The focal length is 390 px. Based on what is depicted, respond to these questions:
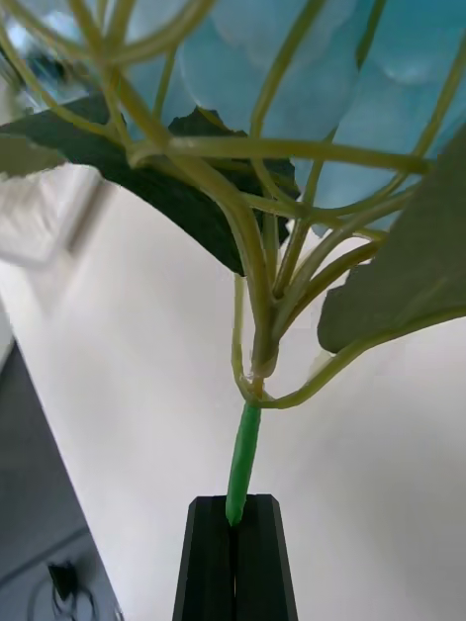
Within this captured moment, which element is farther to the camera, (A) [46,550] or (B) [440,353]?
(A) [46,550]

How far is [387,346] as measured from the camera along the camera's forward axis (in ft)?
0.803

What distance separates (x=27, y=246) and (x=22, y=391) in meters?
2.242

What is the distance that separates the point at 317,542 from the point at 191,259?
0.264 meters

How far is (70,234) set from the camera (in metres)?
0.561

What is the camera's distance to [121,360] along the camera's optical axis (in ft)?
1.438

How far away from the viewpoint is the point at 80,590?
5.452 feet

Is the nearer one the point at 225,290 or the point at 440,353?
the point at 440,353

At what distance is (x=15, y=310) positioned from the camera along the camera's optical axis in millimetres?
698

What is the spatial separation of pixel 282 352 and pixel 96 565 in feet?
5.947

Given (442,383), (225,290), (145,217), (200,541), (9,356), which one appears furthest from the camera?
(9,356)

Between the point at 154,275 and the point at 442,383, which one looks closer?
the point at 442,383

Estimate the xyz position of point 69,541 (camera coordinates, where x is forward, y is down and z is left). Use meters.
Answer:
(1.790, 1.089, 0.768)

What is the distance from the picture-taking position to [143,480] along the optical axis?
1.226 feet

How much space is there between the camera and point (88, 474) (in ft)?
1.441

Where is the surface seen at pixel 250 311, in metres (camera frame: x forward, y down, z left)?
(0.325, 0.001, -0.015)

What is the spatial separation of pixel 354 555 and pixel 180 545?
15.9 centimetres

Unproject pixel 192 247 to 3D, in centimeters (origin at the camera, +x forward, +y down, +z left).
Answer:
(39.3, -6.3, 4.1)

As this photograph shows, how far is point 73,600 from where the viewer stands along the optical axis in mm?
1679

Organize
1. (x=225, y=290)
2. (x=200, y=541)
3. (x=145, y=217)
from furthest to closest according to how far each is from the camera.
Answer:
1. (x=145, y=217)
2. (x=225, y=290)
3. (x=200, y=541)

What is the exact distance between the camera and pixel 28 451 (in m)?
2.251

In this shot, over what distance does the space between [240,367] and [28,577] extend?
2384mm

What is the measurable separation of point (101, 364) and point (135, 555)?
20.7cm
